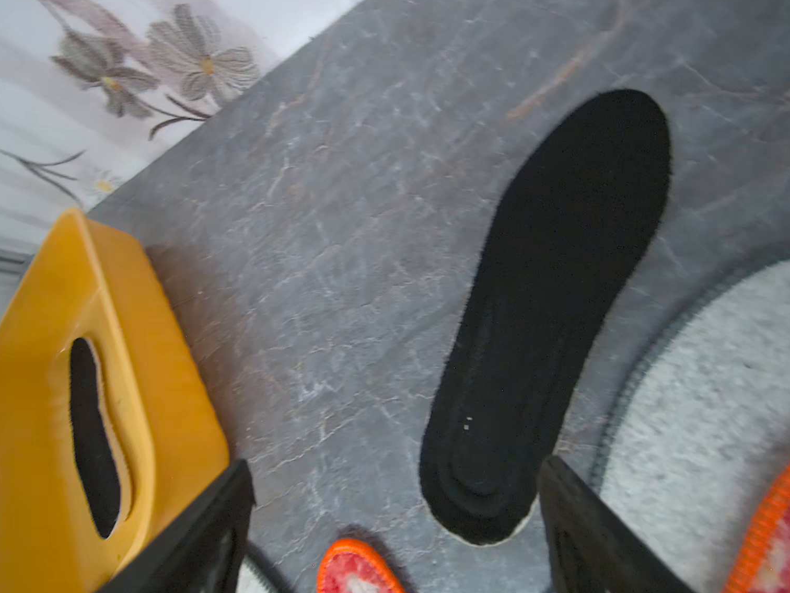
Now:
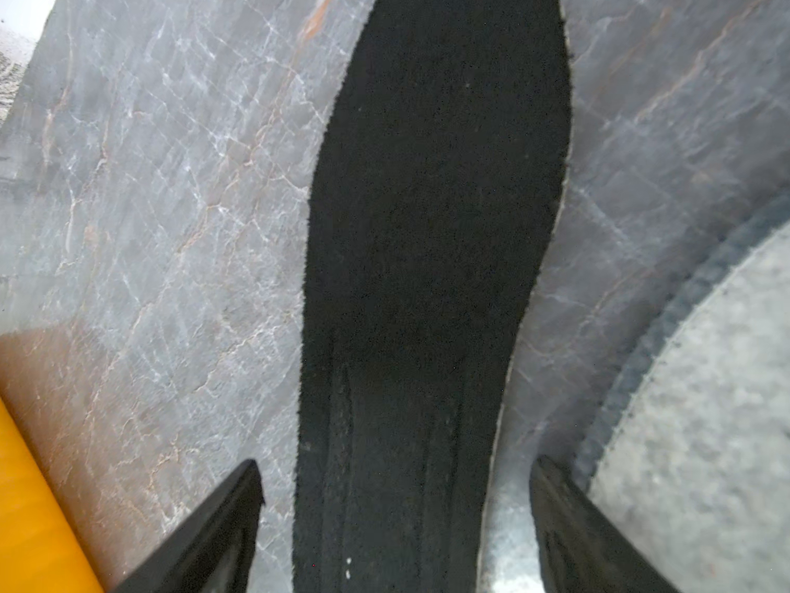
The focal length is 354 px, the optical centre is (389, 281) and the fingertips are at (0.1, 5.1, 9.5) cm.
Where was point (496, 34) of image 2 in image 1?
[633, 151]
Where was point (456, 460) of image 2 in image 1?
[559, 366]
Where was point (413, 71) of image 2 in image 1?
[579, 156]
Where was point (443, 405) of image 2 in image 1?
[558, 333]
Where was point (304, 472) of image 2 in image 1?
[453, 359]
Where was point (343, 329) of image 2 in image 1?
[499, 282]
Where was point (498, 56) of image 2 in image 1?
[631, 163]
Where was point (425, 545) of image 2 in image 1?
[527, 410]
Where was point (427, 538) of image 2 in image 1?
[529, 406]
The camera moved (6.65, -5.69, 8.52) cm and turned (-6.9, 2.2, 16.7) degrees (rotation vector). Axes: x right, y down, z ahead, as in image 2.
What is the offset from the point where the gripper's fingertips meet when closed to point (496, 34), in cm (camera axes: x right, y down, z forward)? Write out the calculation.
In image 1: (633, 151)
Lens distortion: small
With the camera's turn undone = (633, 151) rotated by (6.9, -2.2, -16.7) degrees = (573, 37)
Disparity in x = 573 - 496 = 77 px
Pixels from centre = 573 - 389 = 184 px
Depth = (focal length * move right - pixels from centre * move ahead) / disparity = (354 * 6.65 - 184 * 8.52) / 77 = (2354.1 - 1567.68) / 77 = 786.42 / 77 = 10.2 cm
Right of the camera: about 3.0 cm
Down from the camera: about -6.7 cm
Offset = (right, down, depth) - fingertips = (3.0, -6.7, 10.2) - (0.1, 5.1, 9.5) = (2.9, -11.8, 0.7) cm
Between the fingers? no
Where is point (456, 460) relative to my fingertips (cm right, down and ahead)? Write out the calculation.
In image 1: (559, 366)
Lens distortion: small
With the camera's turn undone = (559, 366) rotated by (6.9, -2.2, -16.7) degrees = (551, 273)
Disparity in y = 273 - 460 = -187 px
Pixels from centre = 273 - 281 = -8 px
Depth = (focal length * move down - pixels from centre * move ahead) / disparity = (354 * (-5.69) - (-8) * 8.52) / (-187) = (-2014.26 - (-68.16)) / (-187) = -1946.1 / (-187) = 10.4 cm
Right of the camera: about 2.0 cm
Down from the camera: about 4.9 cm
Offset = (right, down, depth) - fingertips = (2.0, 4.9, 10.4) - (0.1, 5.1, 9.5) = (1.9, -0.2, 0.9) cm
Between the fingers? maybe
